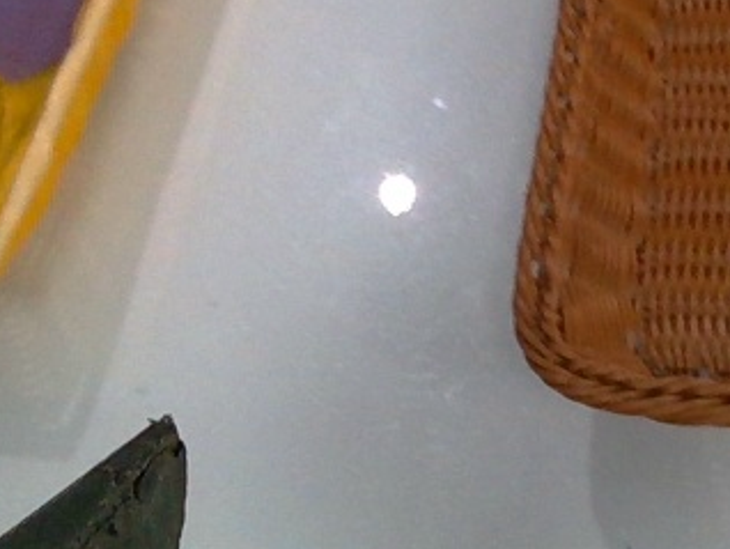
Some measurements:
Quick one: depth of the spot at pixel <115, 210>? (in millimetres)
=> 429 mm
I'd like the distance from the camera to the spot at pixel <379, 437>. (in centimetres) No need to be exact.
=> 36 cm
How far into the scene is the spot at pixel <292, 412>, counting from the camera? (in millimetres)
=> 368 mm
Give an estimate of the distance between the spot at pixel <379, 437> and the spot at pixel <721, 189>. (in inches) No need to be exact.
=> 7 in
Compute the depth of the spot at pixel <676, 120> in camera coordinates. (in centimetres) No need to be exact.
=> 37 cm
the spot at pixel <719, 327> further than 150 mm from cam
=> Yes
